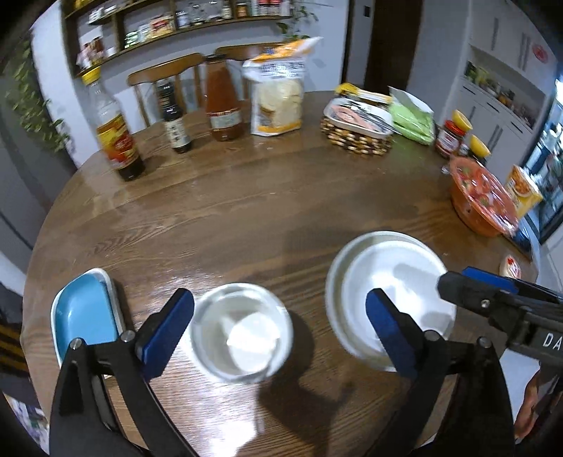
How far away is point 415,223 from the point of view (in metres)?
0.292

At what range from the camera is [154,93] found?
892 millimetres

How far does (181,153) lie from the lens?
1.294ft

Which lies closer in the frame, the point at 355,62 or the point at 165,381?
the point at 165,381

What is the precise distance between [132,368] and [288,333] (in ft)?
0.392

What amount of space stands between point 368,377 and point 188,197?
34.9 centimetres

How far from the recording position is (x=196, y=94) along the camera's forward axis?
3.087 feet

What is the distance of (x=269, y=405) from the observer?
16.0cm

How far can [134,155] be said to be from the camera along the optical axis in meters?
0.328

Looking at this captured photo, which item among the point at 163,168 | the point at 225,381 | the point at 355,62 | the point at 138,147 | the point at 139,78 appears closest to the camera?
the point at 225,381

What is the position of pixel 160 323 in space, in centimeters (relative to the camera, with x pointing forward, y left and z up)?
(7.9, 5.4, -4.2)

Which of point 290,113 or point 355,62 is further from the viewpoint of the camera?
point 355,62

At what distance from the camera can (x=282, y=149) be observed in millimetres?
392

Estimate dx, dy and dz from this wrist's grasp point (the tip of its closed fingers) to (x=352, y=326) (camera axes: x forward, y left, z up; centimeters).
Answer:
(3.2, -5.9, -4.6)

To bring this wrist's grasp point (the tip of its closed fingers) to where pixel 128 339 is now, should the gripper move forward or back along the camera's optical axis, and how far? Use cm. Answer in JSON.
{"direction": "back", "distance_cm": 6.6}

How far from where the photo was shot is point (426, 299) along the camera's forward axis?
19.3 centimetres

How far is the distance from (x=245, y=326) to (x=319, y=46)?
1.641 metres

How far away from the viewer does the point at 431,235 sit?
279 millimetres

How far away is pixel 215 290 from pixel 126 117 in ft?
4.839

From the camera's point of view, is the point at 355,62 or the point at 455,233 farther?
the point at 355,62

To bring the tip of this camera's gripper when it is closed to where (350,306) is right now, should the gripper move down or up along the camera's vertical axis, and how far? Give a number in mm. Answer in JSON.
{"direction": "down", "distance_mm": 33}

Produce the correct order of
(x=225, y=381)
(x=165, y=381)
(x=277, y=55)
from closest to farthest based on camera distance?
1. (x=225, y=381)
2. (x=165, y=381)
3. (x=277, y=55)

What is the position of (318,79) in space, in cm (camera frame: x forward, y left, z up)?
(129.2, -26.4, 110.6)

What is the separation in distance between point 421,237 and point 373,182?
0.125 m

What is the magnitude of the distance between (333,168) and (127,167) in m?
0.391

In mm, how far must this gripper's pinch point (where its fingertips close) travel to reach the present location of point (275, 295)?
108

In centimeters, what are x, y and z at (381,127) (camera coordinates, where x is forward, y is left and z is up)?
(38.3, -20.7, 21.6)
